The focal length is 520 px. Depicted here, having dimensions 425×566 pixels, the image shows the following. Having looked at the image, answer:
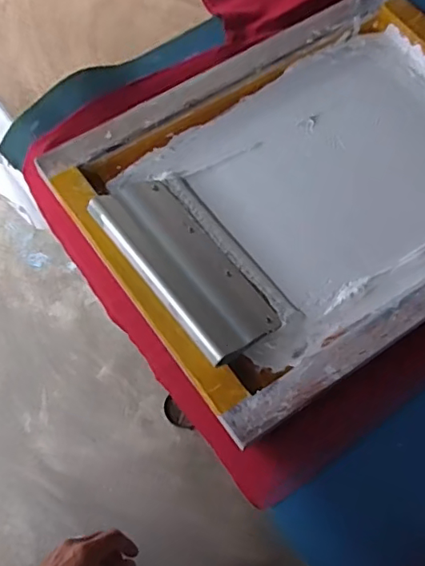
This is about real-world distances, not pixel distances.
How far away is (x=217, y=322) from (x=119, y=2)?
2.028 feet

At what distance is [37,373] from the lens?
5.077 feet

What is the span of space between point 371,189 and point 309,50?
241 millimetres

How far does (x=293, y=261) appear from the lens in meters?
0.695

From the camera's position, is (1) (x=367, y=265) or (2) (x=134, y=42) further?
(2) (x=134, y=42)

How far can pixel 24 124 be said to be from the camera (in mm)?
803

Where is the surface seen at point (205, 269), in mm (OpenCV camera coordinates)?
(-8, -10, 638)

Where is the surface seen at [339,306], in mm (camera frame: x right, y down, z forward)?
(158, 36, 651)

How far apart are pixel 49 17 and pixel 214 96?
12.38 inches

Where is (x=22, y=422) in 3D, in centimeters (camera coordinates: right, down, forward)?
(-55.0, 41.5, 147.6)

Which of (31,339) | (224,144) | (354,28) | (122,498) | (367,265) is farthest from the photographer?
(31,339)

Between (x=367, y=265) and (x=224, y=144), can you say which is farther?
(x=224, y=144)

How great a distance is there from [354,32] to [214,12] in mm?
226

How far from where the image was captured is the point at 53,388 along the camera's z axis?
152.7 cm

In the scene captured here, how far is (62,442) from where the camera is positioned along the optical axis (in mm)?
1461

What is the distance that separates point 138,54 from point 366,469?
0.698 meters

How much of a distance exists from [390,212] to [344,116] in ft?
0.541

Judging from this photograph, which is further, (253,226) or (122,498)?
(122,498)

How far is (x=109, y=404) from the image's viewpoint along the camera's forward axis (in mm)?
1521

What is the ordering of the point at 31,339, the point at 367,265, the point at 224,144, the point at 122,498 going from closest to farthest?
the point at 367,265
the point at 224,144
the point at 122,498
the point at 31,339

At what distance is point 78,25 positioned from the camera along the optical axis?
0.903m

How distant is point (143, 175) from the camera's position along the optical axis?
29.53 inches

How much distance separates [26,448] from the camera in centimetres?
144.3
